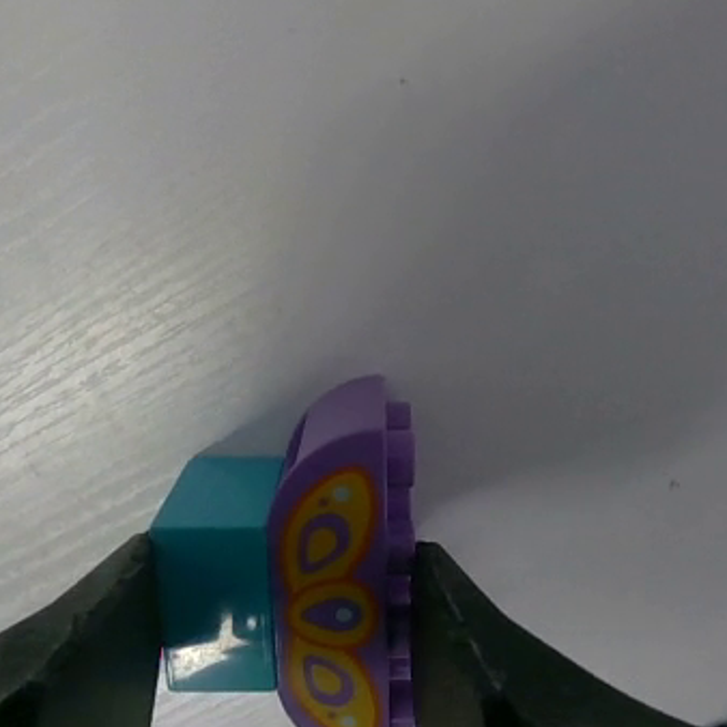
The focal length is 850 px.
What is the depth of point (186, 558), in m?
0.134
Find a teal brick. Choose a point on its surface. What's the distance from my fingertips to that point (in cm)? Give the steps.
Where the fingertips would meet: at (287, 558), depth ≈ 14.9 cm
Teal brick: at (216, 566), depth ≈ 13.4 cm
Forward = object depth − fingertip depth = 13.4 − 14.9 = -1.5 cm
Right of the fingertips ≈ -1.1 cm
Down from the fingertips ≈ -0.1 cm
Straight-line distance = √(forward² + right² + down²) = √((-1.5)² + (-1.1)² + (-0.1)²) = 1.9 cm
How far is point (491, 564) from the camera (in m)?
0.159
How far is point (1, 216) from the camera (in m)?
0.141
